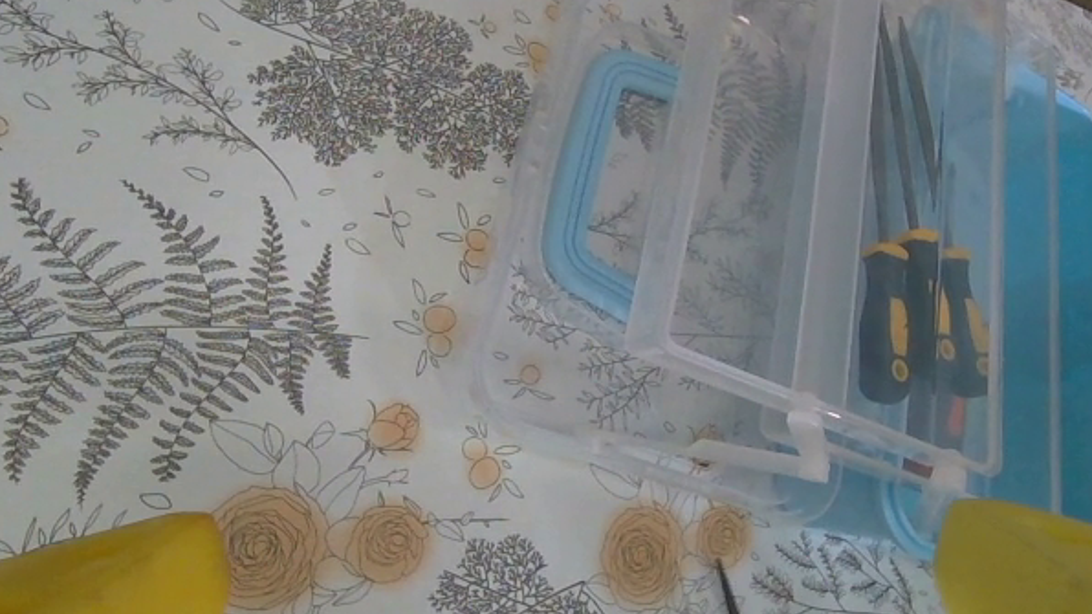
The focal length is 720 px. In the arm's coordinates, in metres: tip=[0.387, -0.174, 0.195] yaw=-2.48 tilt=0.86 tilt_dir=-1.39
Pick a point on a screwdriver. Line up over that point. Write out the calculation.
Screwdriver: at (884, 371)
Spot straight below the gripper: (335, 513)
Gap right in the picture ≈ 0.181 m
Gap up in the picture ≈ 0.049 m
Picture right, in the arm's axes = (cos(yaw), sin(yaw)) = (cos(-2.48), sin(-2.48)) = (-0.789, -0.614)
Picture up, in the arm's axes = (-sin(yaw), cos(yaw)) = (0.614, -0.789)
Move = gap right × picture right + gap up × picture up = 0.181 × (-0.789, -0.614) + 0.049 × (0.614, -0.789) = (-0.113, -0.150) m
Goal = tip + move = (0.387, -0.174) + (-0.113, -0.150) = (0.274, -0.324) m
Distance to move = √((-0.113)² + (-0.150)²) = 0.188 m
Already lined up (within 0.02 m)? 0.188 ≥ 0.02, so no
